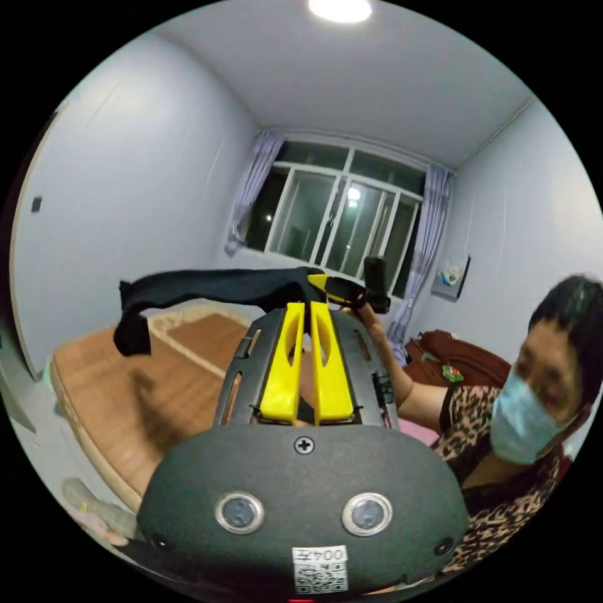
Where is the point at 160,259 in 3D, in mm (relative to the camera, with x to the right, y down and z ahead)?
(-1931, -644, 1874)

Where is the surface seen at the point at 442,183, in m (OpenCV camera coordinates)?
(2.285, -2.052, 1.940)

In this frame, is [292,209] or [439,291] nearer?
[439,291]

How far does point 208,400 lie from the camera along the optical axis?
915mm

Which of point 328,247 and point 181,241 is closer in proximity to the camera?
point 181,241

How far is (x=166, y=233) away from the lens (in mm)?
1800

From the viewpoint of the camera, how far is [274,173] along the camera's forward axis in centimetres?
266.8

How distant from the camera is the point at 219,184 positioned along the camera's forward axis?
2273mm

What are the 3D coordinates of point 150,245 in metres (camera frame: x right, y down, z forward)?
(-1.920, -0.779, 1.637)

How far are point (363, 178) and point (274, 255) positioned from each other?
2008 mm

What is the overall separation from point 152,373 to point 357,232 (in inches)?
121.03

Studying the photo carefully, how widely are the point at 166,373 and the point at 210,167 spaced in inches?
108.03

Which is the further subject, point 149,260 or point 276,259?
point 276,259

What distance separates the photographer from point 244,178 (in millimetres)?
2617

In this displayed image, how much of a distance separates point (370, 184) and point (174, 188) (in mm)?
2890

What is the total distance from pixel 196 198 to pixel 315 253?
6.733 feet

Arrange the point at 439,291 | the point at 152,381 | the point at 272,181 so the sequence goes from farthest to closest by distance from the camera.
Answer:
1. the point at 272,181
2. the point at 439,291
3. the point at 152,381

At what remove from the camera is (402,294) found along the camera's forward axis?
2660mm

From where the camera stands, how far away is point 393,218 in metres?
2.456

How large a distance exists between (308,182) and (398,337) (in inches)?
117.20

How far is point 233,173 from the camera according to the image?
242.5 cm

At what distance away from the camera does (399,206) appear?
2.406 meters

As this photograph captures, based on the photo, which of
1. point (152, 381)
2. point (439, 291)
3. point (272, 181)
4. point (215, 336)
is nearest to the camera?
point (152, 381)
